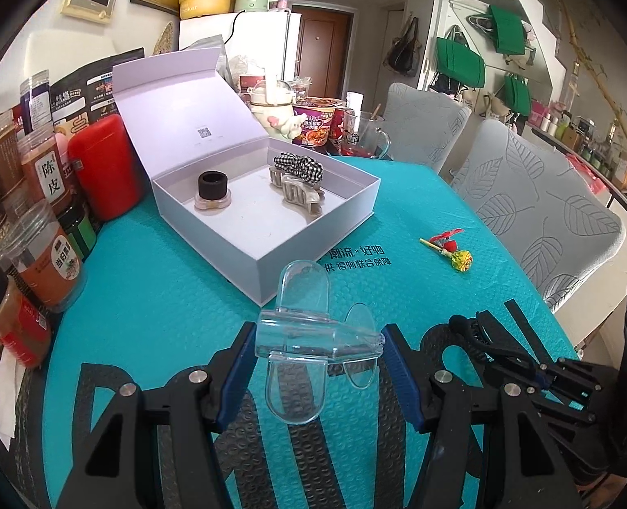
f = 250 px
depth of the spot at 187,89
Give it in inches. No need to be exact. Digits only.
13

The spot at 478,233 and the spot at 440,143: which one is nearer to the camera?
spot at 478,233

Please tell me the depth of the spot at 337,45 as seen from the camera. Give it in inches. No need to be exact. Digits only.
109

Checking: how far is the spot at 127,176 from my camera right now? Give it in inches. No need to be exact. Digits only.
11

Give an estimate of the distance between the spot at 487,218 and the spot at 127,176. Give it in inches. No need to be exact. Digits only.
27

Is the gap between the camera and the spot at 363,186 smaller than 30 in?
Yes

Check: the spot at 487,218 nearer than 30 in to camera?
Yes

